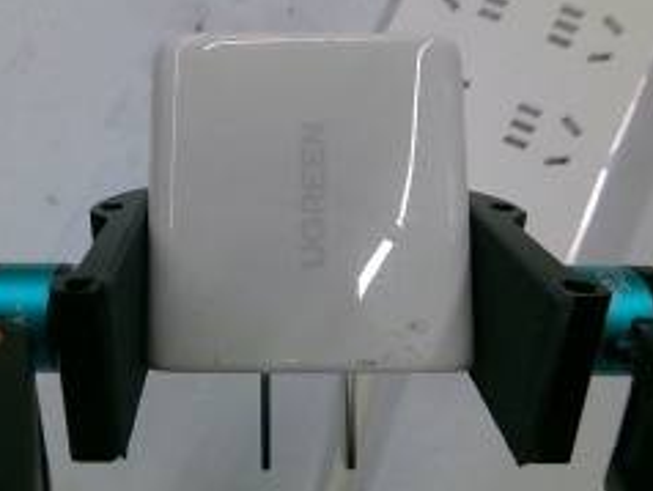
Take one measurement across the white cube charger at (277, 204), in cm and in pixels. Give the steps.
Real size ≈ 5.0 cm
Edge pixels: (152, 204), (467, 204)
Size in the image = 467 − 152 = 315 px
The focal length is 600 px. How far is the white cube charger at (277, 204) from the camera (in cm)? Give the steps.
Distance = focal length × real size / size in the image = 600 × 5.0 / 315 = 9.5 cm
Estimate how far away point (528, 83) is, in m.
0.20
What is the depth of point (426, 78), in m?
0.09
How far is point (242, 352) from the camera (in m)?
0.09
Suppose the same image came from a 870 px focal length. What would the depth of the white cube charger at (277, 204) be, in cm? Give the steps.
Distance = focal length × real size / size in the image = 870 × 5.0 / 315 = 13.8 cm
